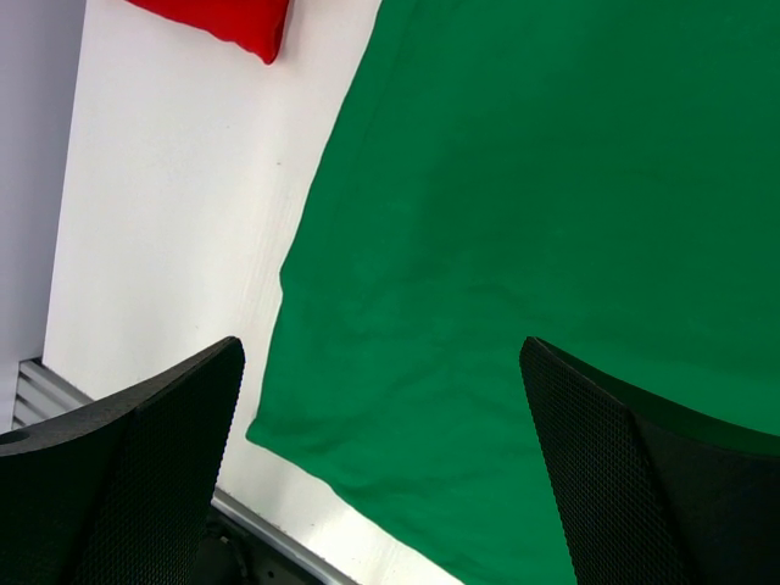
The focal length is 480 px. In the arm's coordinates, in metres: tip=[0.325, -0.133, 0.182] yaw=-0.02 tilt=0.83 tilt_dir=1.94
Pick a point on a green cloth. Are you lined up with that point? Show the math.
Green cloth: pixel (551, 170)
Where the gripper would land if it went straight down: (485, 293)
Gap right in the picture: about 0.039 m
Gap up in the picture: about 0.075 m
Picture right, in the arm's axes = (cos(yaw), sin(yaw)) = (cos(-0.02), sin(-0.02)) = (1.000, -0.020)
Picture up, in the arm's axes = (-sin(yaw), cos(yaw)) = (0.020, 1.000)
Move = gap right * picture right + gap up * picture up = 0.039 * (1.000, -0.020) + 0.075 * (0.020, 1.000) = (0.041, 0.074) m
New position = tip + move = (0.325, -0.133) + (0.041, 0.074) = (0.366, -0.059) m
Length of the move = sqrt(0.041^2 + 0.074^2) = 0.085 m
Lined up (within 0.02 m)? 0.085 >= 0.02, so no
